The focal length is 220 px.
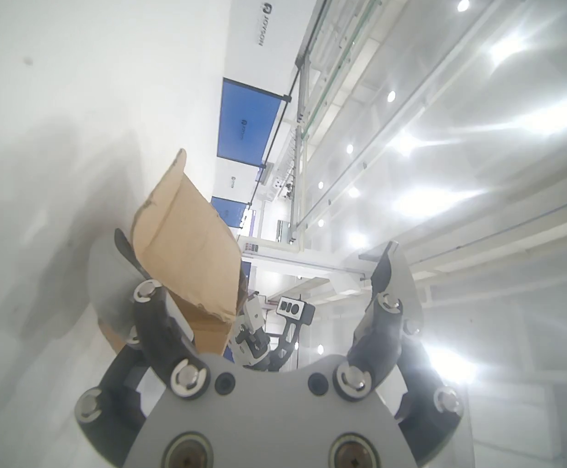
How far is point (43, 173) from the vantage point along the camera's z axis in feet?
0.219

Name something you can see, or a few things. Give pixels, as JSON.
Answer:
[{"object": "carton", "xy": [186, 247]}]

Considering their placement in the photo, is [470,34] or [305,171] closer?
[470,34]

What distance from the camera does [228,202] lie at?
476.3 centimetres

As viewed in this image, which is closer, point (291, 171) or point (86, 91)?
point (86, 91)

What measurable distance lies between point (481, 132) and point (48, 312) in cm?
496.5

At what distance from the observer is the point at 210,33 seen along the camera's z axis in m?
0.254

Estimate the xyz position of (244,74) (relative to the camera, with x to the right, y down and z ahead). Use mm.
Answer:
(-472, -1962, 2599)

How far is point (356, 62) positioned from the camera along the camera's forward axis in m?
4.852

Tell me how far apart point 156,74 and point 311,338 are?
8.119m

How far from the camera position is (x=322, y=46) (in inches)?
194.75

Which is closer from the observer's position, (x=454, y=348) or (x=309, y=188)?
(x=454, y=348)

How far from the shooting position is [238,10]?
2050 millimetres

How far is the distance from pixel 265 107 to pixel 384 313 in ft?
11.076

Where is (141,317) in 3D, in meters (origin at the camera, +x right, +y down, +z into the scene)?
(-0.048, 0.028, 0.071)

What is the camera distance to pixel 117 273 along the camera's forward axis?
8.0 centimetres

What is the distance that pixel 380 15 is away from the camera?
398.7 centimetres

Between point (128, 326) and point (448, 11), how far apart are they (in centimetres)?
549.4
